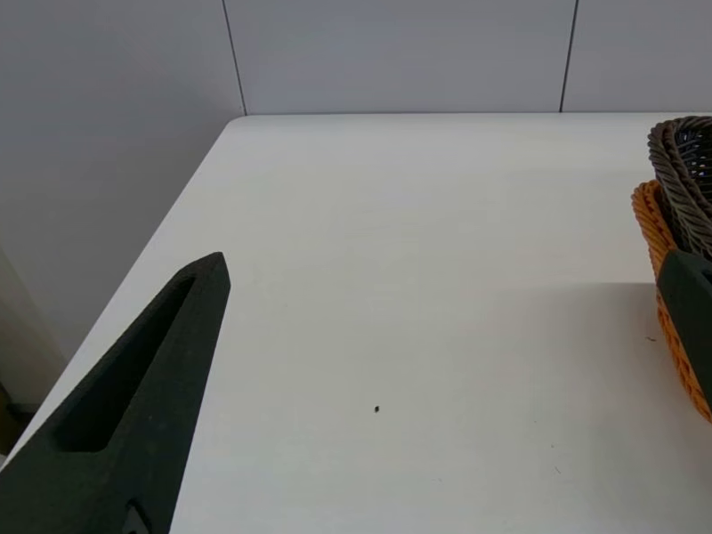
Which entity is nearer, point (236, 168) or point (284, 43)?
point (236, 168)

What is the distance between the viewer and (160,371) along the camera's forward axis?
0.09m

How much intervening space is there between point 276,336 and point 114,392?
1.099 feet

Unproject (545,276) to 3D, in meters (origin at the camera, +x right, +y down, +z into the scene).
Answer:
(0.154, 0.008, 0.455)

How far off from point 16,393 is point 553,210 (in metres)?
1.18

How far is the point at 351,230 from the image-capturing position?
525mm

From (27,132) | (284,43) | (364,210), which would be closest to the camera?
(364,210)

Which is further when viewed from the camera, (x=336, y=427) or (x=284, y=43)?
(x=284, y=43)

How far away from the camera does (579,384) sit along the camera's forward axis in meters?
0.36

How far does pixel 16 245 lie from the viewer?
917mm

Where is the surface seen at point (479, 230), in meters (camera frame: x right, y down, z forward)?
(0.112, -0.032, 0.512)

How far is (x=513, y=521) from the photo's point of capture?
0.963 ft

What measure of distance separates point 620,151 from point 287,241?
38.1cm

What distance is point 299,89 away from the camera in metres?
0.72

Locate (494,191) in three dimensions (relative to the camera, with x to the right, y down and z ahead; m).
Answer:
(0.138, -0.074, 0.562)

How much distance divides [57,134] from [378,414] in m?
0.64

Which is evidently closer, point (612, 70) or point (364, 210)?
point (364, 210)

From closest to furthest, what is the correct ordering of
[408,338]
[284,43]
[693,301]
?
[693,301], [408,338], [284,43]

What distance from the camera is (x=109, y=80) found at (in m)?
0.73

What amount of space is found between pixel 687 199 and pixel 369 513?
0.795ft

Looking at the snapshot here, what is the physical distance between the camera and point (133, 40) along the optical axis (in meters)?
0.70

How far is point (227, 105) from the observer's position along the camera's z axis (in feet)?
2.44

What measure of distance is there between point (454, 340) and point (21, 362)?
1.06 meters
